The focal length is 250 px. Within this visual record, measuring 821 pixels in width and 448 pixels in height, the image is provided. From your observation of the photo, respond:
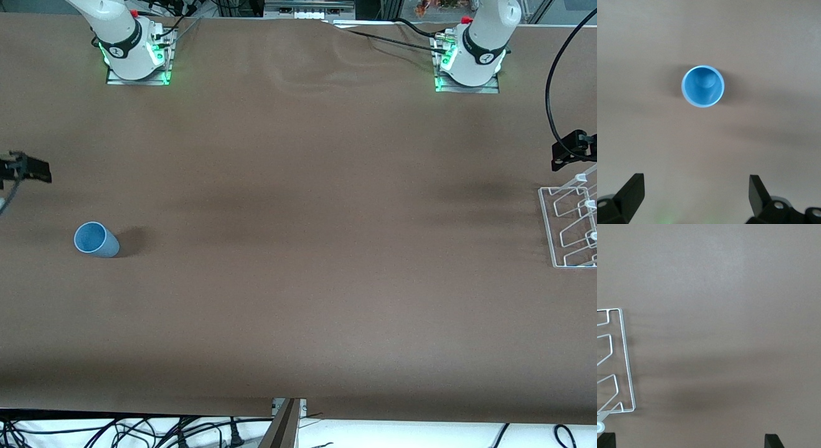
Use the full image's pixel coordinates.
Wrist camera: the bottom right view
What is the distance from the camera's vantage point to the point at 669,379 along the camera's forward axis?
549 millimetres

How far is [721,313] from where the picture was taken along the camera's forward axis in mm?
529

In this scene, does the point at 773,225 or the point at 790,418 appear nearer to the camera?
the point at 773,225

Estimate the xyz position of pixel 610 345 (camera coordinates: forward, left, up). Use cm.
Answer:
(53.8, 21.2, -2.0)

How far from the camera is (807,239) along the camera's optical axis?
50.9cm

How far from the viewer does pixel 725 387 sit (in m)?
0.551

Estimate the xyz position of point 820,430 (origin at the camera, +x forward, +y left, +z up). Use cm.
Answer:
(56.3, -25.3, -21.5)

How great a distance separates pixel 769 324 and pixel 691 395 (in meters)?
0.228

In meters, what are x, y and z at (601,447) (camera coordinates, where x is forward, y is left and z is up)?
(0.129, 0.056, -0.059)

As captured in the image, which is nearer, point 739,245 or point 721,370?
point 739,245

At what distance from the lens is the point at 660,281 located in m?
0.521

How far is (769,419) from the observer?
22.05 inches

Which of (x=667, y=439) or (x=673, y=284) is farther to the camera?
(x=667, y=439)

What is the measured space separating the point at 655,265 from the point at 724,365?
0.255 metres

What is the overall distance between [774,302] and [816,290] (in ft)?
0.295

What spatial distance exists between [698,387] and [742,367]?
4.16 inches

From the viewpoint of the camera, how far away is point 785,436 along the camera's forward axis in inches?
22.26

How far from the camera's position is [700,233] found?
50.9 cm

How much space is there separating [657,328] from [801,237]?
348 millimetres

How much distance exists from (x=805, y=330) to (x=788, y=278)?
11.5 centimetres

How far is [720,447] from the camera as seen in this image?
1.869 ft
